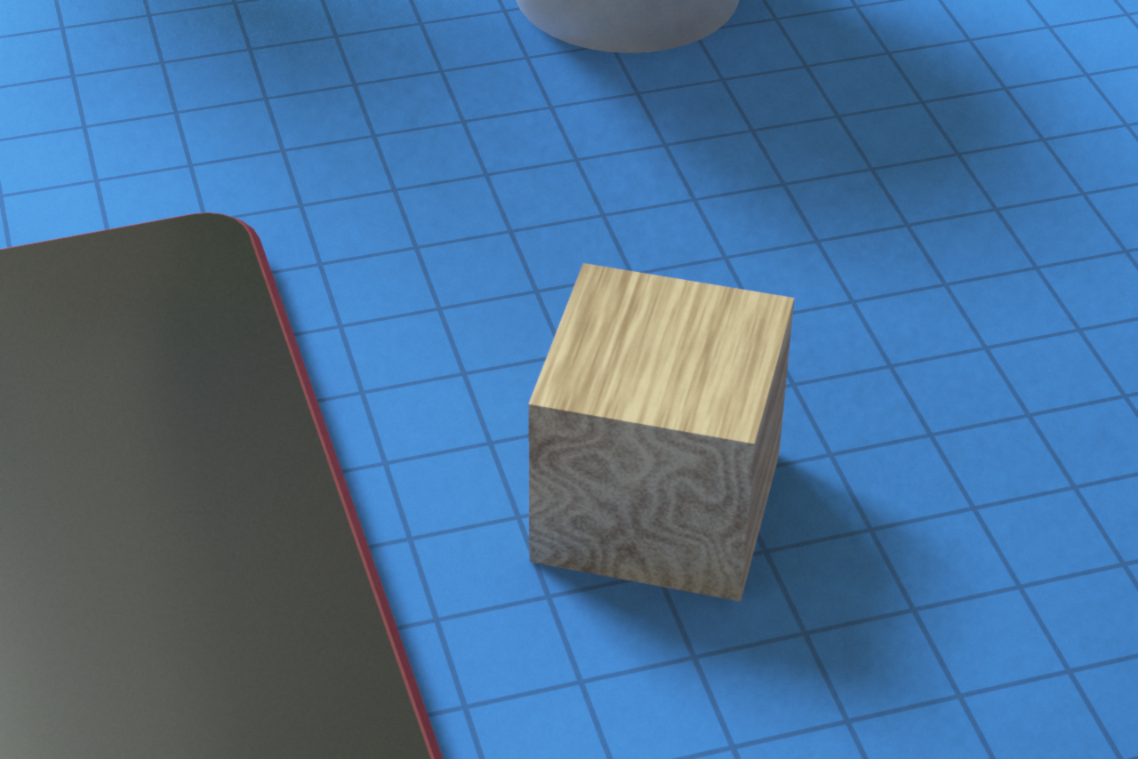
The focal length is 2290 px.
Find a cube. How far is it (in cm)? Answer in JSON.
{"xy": [658, 430], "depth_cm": 34.5}
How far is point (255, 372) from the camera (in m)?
0.392
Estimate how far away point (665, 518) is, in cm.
35.7
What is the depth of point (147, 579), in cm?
35.6
